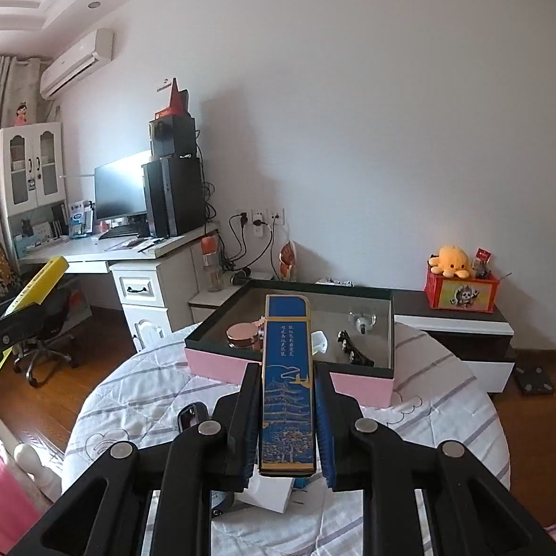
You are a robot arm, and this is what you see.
Which direction on screen, down or up, brings the rose-gold jar to the white block located at <267, 493>? down
The white block located at <267, 493> is the goal: which vertical direction on screen gets the flat blue box located at <288, 382> there? down
Is the measured width of the flat blue box located at <288, 382> below 2.9 cm? Write 1 for yes and 0 for no. 1
to bring the flat blue box located at <288, 382> to the white block located at <267, 493>, closer to camera or farther from camera? farther
With respect to the camera, is the flat blue box located at <288, 382> moved farther or closer when it's brought to the rose-gold jar? farther
